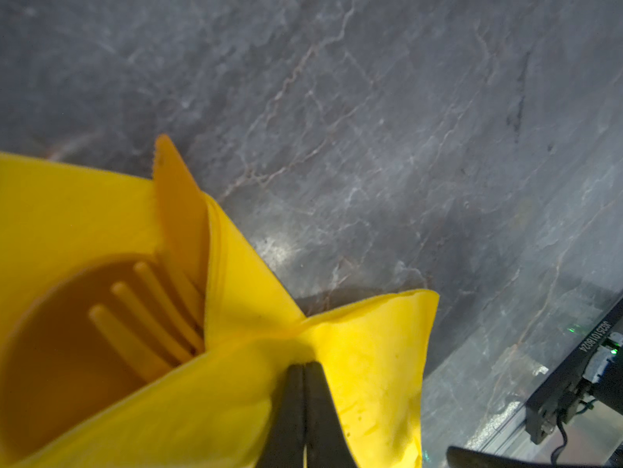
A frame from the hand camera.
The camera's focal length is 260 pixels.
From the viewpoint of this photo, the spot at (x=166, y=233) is 67mm away.
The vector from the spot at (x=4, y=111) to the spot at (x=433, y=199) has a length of 130mm.
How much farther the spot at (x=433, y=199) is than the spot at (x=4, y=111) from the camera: 64mm.
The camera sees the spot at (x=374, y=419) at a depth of 121mm.
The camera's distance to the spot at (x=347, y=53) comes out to 78mm.
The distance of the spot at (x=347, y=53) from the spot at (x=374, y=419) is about 136mm.
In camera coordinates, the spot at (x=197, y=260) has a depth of 71mm.
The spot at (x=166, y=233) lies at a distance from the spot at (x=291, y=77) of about 52mm.
